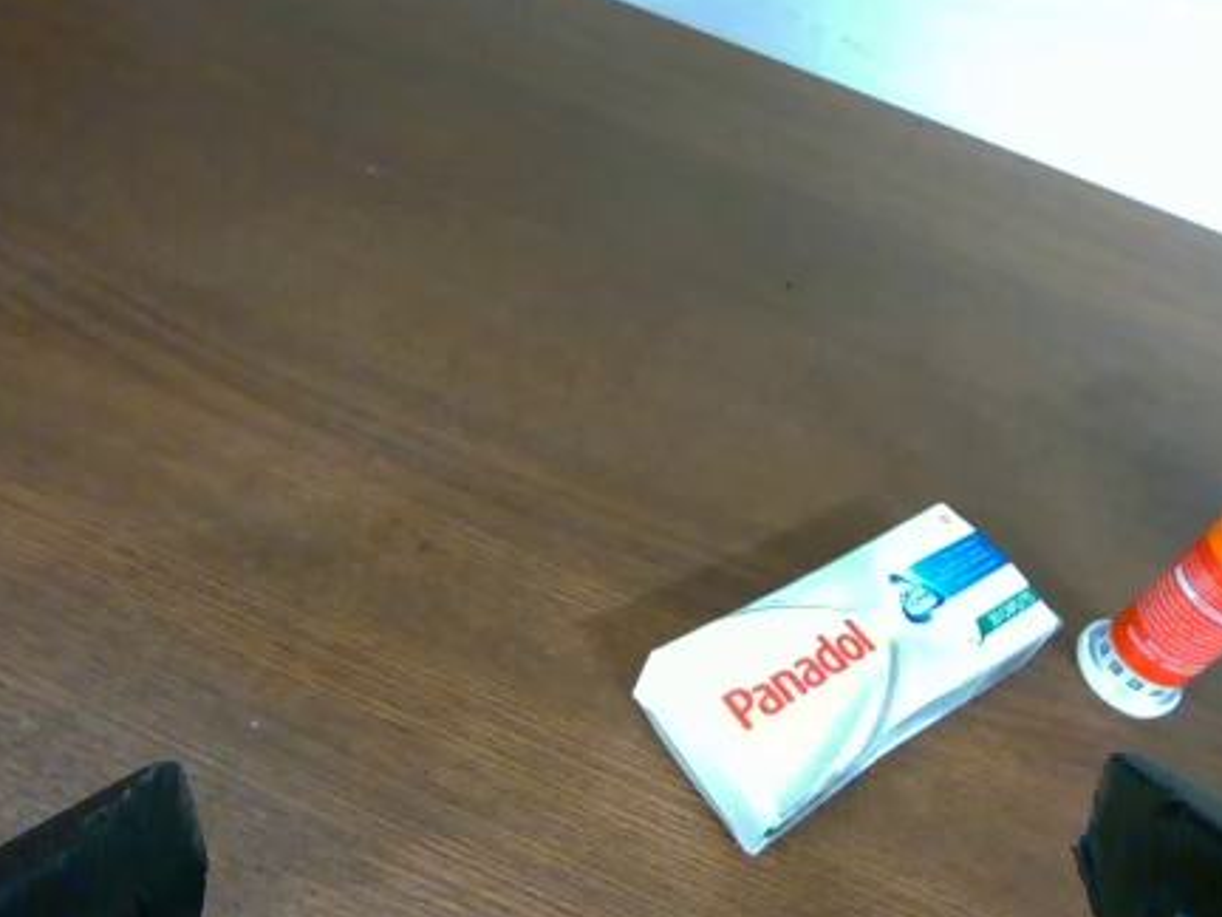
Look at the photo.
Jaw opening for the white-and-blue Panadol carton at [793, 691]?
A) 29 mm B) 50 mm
B)

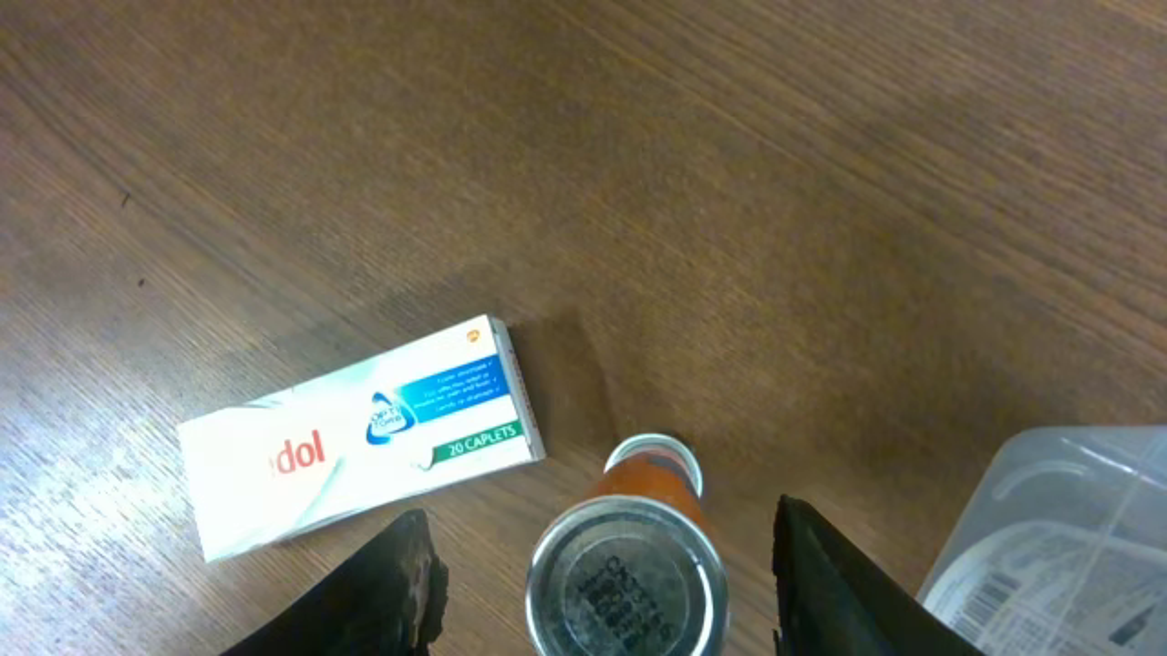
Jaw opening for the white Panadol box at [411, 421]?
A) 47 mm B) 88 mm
A)

